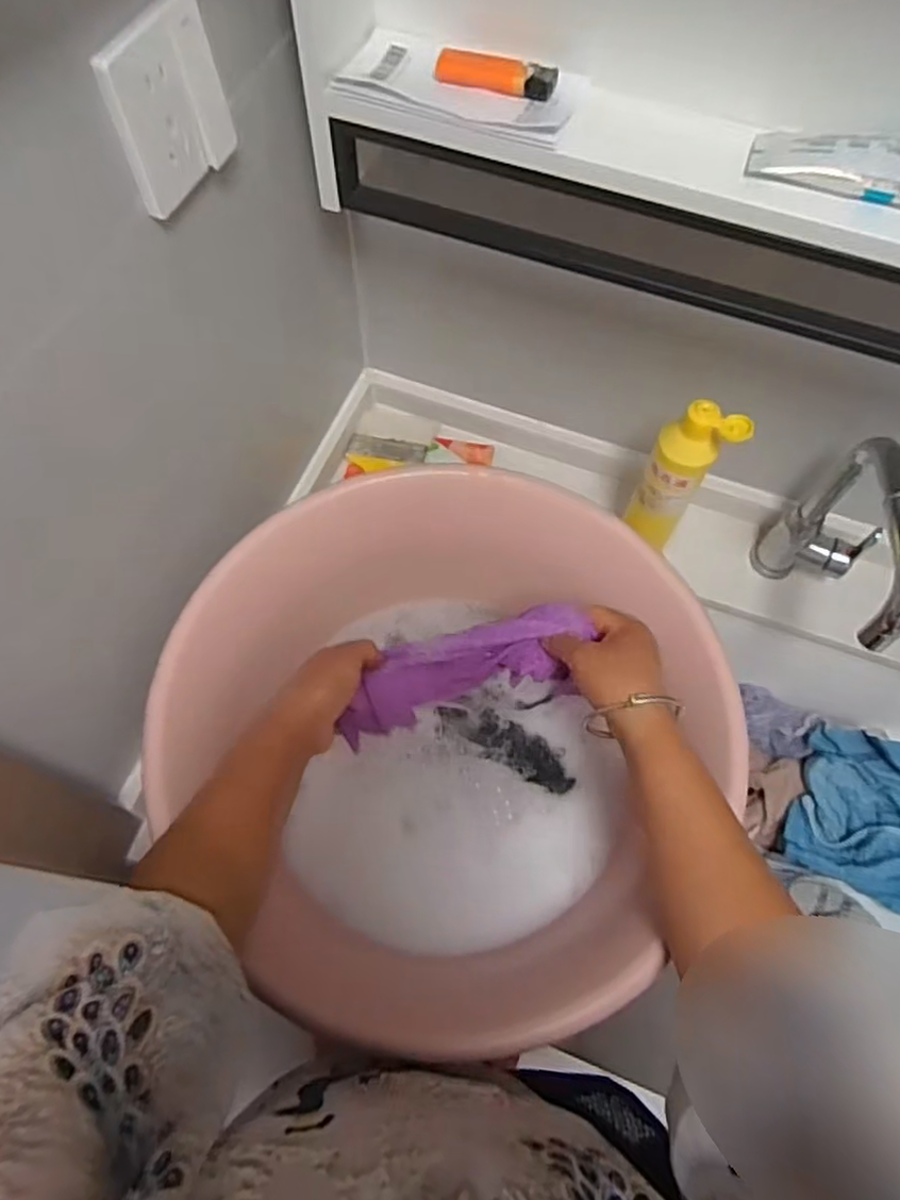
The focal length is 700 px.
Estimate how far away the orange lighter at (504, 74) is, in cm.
47.0
